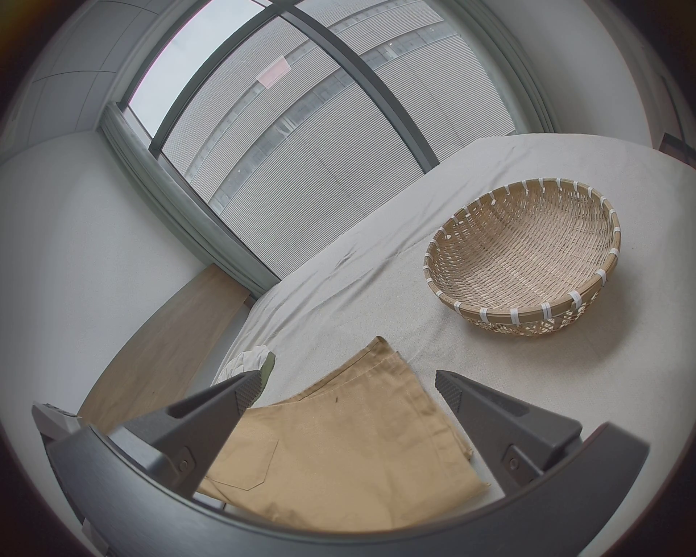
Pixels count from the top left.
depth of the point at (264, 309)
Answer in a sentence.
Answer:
Measured from the camera, the point at (264, 309) is 1.055 m away.
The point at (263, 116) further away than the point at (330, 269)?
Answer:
Yes.
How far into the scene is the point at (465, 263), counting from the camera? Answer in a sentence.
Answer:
By my estimate, the point at (465, 263) is 0.296 m from the camera.
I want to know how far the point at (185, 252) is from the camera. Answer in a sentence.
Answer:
The camera sees the point at (185, 252) at a depth of 1.178 m.
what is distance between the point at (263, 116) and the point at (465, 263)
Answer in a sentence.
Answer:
In the real scene, the point at (263, 116) and the point at (465, 263) are separated by 1.427 m, point to point.
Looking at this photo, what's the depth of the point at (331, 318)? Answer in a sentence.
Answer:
From where the picture was taken, the point at (331, 318) is about 0.498 m away.
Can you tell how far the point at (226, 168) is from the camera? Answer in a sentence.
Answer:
The camera depth at the point at (226, 168) is 1.082 m.
